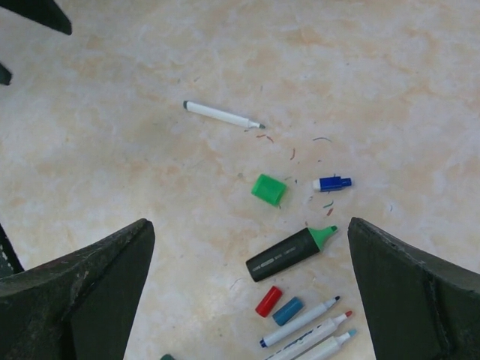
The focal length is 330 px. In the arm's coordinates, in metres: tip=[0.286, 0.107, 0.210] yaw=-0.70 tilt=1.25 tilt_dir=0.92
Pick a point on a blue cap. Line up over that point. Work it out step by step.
Blue cap: pixel (286, 310)
Where the gripper would land: (280, 273)
Error right in the picture ≈ 0.005 m
Error up in the picture ≈ -0.036 m
Picture right, in the arm's axes = (cos(yaw), sin(yaw)) = (cos(-0.70), sin(-0.70)) = (0.765, -0.644)
Picture up, in the arm's axes = (-sin(yaw), cos(yaw)) = (0.644, 0.765)
Move = error right · picture right + error up · picture up = 0.005 · (0.765, -0.644) + (-0.036) · (0.644, 0.765) = (-0.019, -0.031) m
New position = tip + move = (0.286, 0.107) + (-0.019, -0.031) = (0.267, 0.076) m
Length of the move = √((-0.019)² + (-0.031)²) = 0.036 m
Lined up before moving (within 0.02 m)? 0.036 ≥ 0.02, so no
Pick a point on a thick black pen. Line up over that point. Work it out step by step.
Thick black pen: pixel (290, 254)
Where the gripper would land: (280, 273)
Error right in the picture ≈ 0.011 m
Error up in the picture ≈ 0.016 m
Picture right, in the arm's axes = (cos(yaw), sin(yaw)) = (cos(-0.70), sin(-0.70)) = (0.765, -0.644)
Picture up, in the arm's axes = (-sin(yaw), cos(yaw)) = (0.644, 0.765)
Move = error right · picture right + error up · picture up = 0.011 · (0.765, -0.644) + 0.016 · (0.644, 0.765) = (0.019, 0.005) m
New position = tip + move = (0.286, 0.107) + (0.019, 0.005) = (0.305, 0.112) m
Length of the move = √(0.019² + 0.005²) = 0.01965 m
Lined up before moving (within 0.02 m)? 0.01965 < 0.02, so yes
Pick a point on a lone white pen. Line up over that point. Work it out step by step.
Lone white pen: pixel (223, 115)
Where the gripper would land: (280, 273)
Error right in the picture ≈ -0.066 m
Error up in the picture ≈ 0.189 m
Picture right, in the arm's axes = (cos(yaw), sin(yaw)) = (cos(-0.70), sin(-0.70)) = (0.765, -0.644)
Picture up, in the arm's axes = (-sin(yaw), cos(yaw)) = (0.644, 0.765)
Move = error right · picture right + error up · picture up = -0.066 · (0.765, -0.644) + 0.189 · (0.644, 0.765) = (0.071, 0.187) m
New position = tip + move = (0.286, 0.107) + (0.071, 0.187) = (0.357, 0.294) m
Length of the move = √(0.071² + 0.187²) = 0.200 m
Lined up before moving (within 0.02 m)? 0.200 ≥ 0.02, so no
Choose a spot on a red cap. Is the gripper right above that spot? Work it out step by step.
Red cap: pixel (268, 301)
Where the gripper would land: (280, 273)
Error right in the picture ≈ -0.012 m
Error up in the picture ≈ -0.027 m
Picture right, in the arm's axes = (cos(yaw), sin(yaw)) = (cos(-0.70), sin(-0.70)) = (0.765, -0.644)
Picture up, in the arm's axes = (-sin(yaw), cos(yaw)) = (0.644, 0.765)
Move = error right · picture right + error up · picture up = -0.012 · (0.765, -0.644) + (-0.027) · (0.644, 0.765) = (-0.027, -0.013) m
New position = tip + move = (0.286, 0.107) + (-0.027, -0.013) = (0.259, 0.094) m
Length of the move = √((-0.027)² + (-0.013)²) = 0.030 m
Lined up (within 0.02 m)? 0.030 ≥ 0.02, so no
